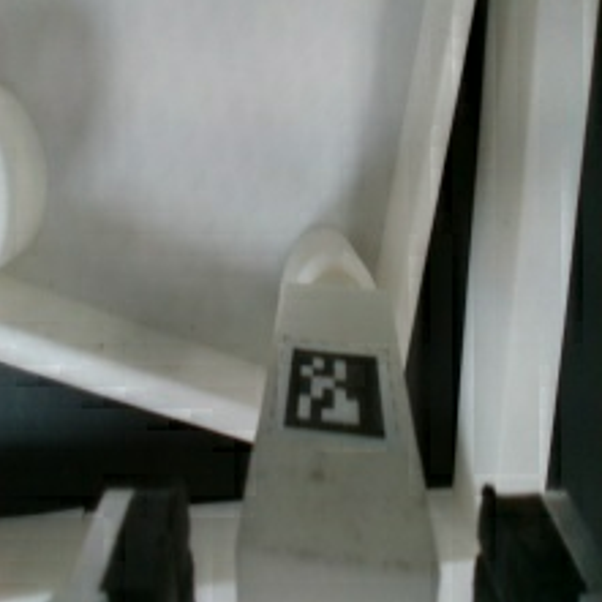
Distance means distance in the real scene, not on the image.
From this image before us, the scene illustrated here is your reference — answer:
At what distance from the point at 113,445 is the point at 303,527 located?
0.415ft

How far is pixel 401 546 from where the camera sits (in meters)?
0.067

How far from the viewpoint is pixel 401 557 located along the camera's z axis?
66 millimetres

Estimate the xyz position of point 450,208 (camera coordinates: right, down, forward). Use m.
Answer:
(0.060, -0.021, 0.171)

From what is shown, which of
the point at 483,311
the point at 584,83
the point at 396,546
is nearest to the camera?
the point at 396,546

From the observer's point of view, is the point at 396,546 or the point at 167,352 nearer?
the point at 396,546

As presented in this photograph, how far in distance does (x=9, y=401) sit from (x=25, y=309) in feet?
0.123

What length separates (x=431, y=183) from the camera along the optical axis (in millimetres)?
135

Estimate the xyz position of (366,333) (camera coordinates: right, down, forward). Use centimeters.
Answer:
(1.6, 0.5, 10.7)

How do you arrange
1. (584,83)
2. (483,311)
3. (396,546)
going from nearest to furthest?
(396,546)
(584,83)
(483,311)

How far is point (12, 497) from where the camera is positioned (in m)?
0.169

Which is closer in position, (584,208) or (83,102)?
(83,102)

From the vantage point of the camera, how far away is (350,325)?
10.9 centimetres

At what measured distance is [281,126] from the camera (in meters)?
0.156

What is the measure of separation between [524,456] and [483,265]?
0.042 meters

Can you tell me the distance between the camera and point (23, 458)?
6.58 inches

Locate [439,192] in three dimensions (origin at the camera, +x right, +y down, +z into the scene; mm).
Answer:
(55, -24, 169)

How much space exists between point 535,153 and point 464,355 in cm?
5.6

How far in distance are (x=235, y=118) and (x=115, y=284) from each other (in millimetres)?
55

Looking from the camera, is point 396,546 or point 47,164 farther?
point 47,164

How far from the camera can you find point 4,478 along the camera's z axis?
16.7 centimetres

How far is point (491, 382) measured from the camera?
0.529 ft

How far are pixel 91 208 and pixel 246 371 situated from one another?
63 mm
